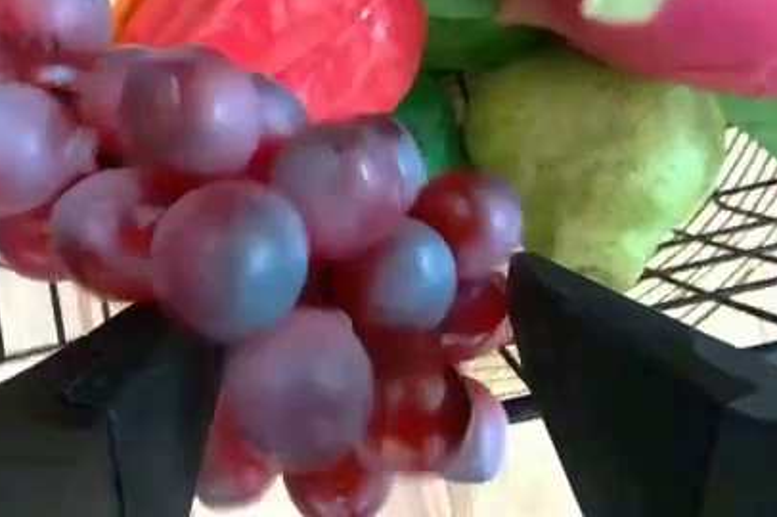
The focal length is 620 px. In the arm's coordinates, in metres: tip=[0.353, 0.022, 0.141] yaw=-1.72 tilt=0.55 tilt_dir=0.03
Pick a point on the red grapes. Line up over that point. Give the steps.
Red grapes: at (249, 278)
Going straight down, the gripper lands at: (385, 283)
Error right in the picture ≈ -0.014 m
Error up in the picture ≈ 0.000 m
Picture right, in the arm's axes = (cos(yaw), sin(yaw)) = (cos(-1.72), sin(-1.72)) = (-0.149, -0.989)
Picture up, in the arm's axes = (-sin(yaw), cos(yaw)) = (0.989, -0.149)
Move = error right × picture right + error up × picture up = -0.014 × (-0.149, -0.989) + 0.000 × (0.989, -0.149) = (0.002, 0.014) m
Target = tip + move = (0.353, 0.022) + (0.002, 0.014) = (0.355, 0.036) m
Length of the move = √(0.002² + 0.014²) = 0.014 m
Already lined up (within 0.02 m)? 0.014 < 0.02, so yes
